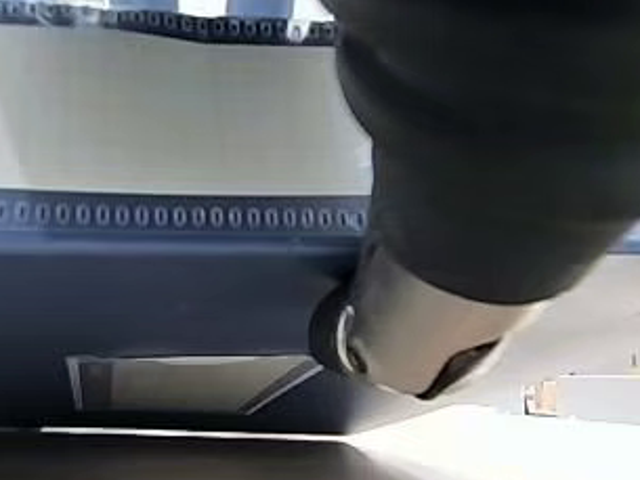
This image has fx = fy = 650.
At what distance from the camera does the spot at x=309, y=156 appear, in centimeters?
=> 11.2 cm
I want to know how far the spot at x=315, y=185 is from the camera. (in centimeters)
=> 11.1 cm
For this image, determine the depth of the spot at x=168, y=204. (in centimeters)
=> 10.0 cm
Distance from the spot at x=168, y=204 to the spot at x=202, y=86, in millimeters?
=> 23 mm
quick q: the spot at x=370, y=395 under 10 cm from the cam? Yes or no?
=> no
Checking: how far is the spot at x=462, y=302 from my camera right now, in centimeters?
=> 8.9 cm
